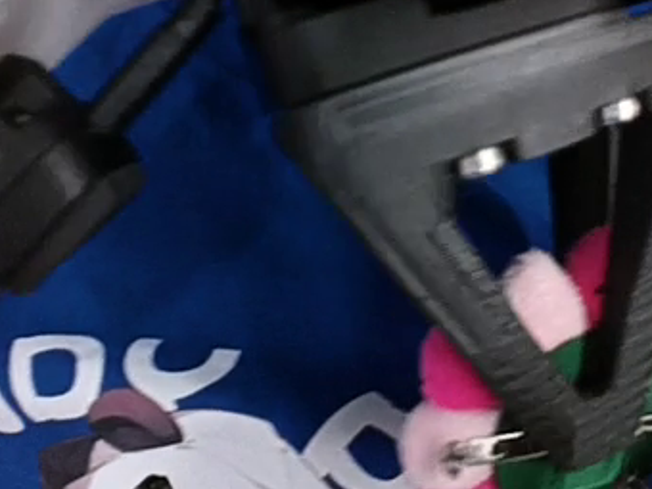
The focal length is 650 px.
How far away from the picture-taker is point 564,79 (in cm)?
7.3

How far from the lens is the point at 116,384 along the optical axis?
0.587ft

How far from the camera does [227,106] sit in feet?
0.603

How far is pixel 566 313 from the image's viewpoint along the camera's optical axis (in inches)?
3.92

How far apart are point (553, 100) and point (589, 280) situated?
4.1 centimetres

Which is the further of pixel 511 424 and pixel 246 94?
pixel 246 94

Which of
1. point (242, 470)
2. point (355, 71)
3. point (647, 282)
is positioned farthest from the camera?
point (242, 470)

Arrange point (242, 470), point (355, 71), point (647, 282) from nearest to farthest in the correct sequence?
1. point (355, 71)
2. point (647, 282)
3. point (242, 470)

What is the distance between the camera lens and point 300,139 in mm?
71

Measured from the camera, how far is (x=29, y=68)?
77 mm

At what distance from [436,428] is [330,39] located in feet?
0.219

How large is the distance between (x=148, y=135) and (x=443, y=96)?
0.130 metres

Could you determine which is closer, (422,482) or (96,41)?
(422,482)

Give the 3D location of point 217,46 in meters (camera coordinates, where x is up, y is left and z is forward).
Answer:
(0.058, 0.033, 0.186)

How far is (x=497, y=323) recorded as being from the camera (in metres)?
0.087

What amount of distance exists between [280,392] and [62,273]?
2.80 inches

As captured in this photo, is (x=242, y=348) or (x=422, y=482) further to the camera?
(x=242, y=348)

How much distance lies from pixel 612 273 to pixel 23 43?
94 mm

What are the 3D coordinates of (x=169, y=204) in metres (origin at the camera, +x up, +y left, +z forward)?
(0.011, 0.044, 0.181)

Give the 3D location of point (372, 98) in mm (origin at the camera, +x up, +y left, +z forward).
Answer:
(16, -5, 69)

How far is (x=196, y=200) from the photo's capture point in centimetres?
18.2

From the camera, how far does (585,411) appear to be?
0.322 feet
